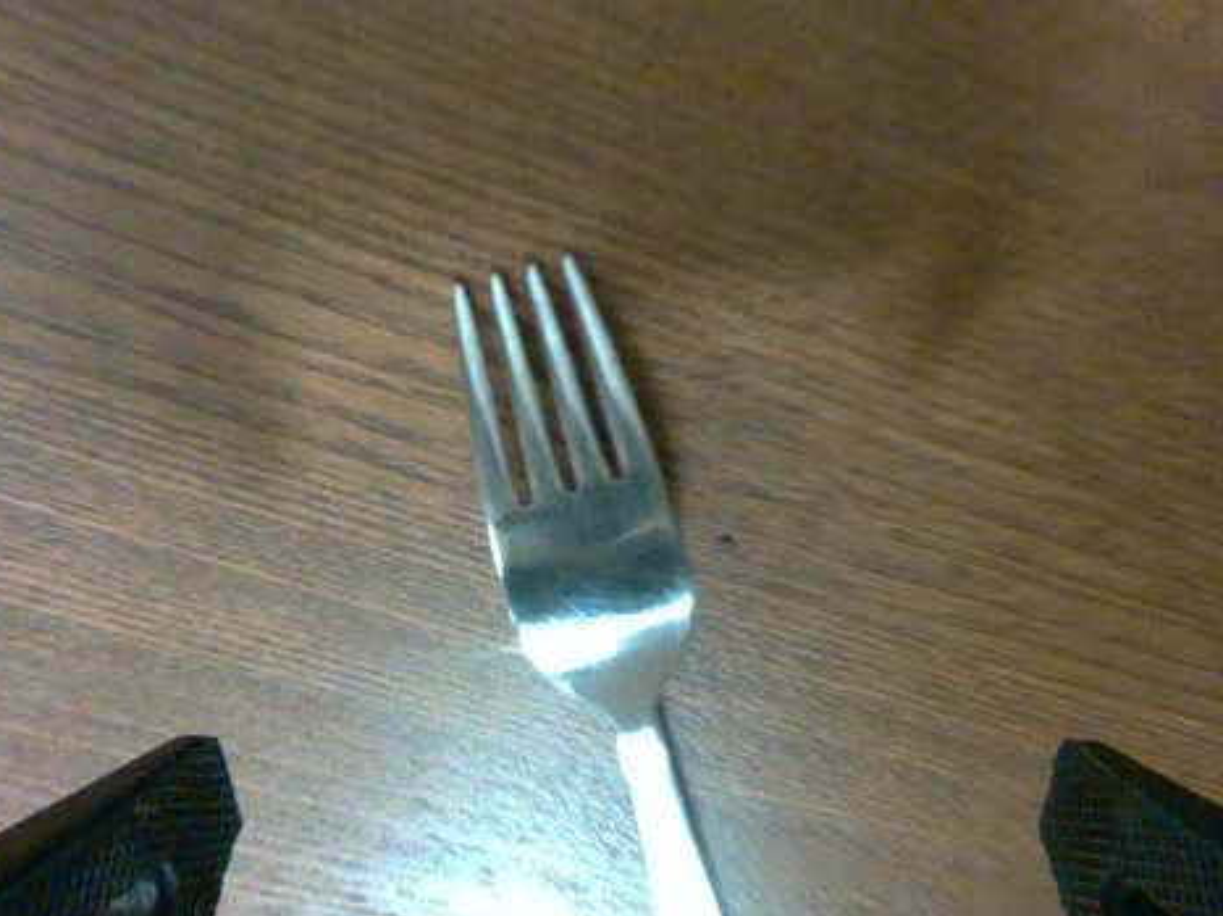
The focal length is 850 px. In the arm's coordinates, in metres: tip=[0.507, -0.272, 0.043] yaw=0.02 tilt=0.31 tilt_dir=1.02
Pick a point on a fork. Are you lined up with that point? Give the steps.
Fork: pixel (589, 547)
Going straight down, the gripper lands at: (592, 668)
Offset right in the picture ≈ 0.000 m
Offset up in the picture ≈ 0.019 m
Picture right, in the arm's axes = (cos(yaw), sin(yaw)) = (cos(0.02), sin(0.02)) = (1.000, 0.020)
Picture up, in the arm's axes = (-sin(yaw), cos(yaw)) = (-0.020, 1.000)
Move = offset right × picture right + offset up × picture up = 0.000 × (1.000, 0.020) + 0.019 × (-0.020, 1.000) = (0.000, 0.019) m
Target = tip + move = (0.507, -0.272) + (0.000, 0.019) = (0.507, -0.253) m
Distance to move = √(0.000² + 0.019²) = 0.019 m
Lined up (within 0.02 m)? 0.019 < 0.02, so yes
